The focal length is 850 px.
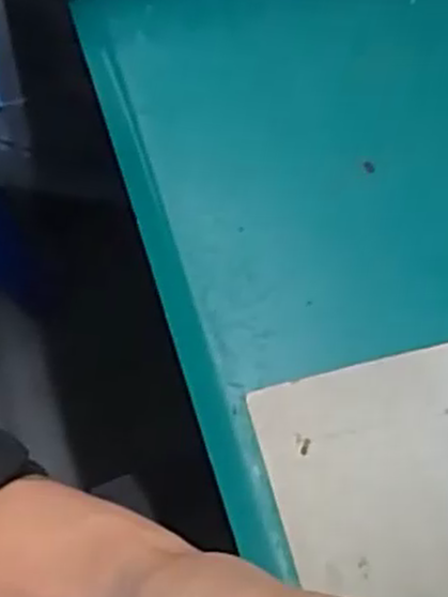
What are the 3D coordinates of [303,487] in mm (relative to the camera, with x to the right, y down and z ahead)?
(27, 64, 284)

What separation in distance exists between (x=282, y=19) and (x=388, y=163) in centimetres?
8.1

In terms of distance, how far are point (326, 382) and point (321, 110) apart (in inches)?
4.71

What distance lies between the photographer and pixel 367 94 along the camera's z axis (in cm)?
35.7

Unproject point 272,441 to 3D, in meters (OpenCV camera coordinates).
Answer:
(0.017, 0.049, 0.289)

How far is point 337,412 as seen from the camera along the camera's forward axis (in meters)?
0.29

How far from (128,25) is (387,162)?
0.12 metres

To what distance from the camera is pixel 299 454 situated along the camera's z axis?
11.33 inches

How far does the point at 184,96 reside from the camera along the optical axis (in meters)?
0.35

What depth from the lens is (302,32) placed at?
14.55 inches

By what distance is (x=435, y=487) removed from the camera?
28.7 centimetres

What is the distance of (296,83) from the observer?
1.176 feet

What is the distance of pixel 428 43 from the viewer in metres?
0.37

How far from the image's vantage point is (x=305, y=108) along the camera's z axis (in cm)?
35.5

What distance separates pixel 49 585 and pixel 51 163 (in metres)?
0.55

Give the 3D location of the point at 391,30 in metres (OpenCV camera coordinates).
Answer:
(0.072, -0.113, 0.372)
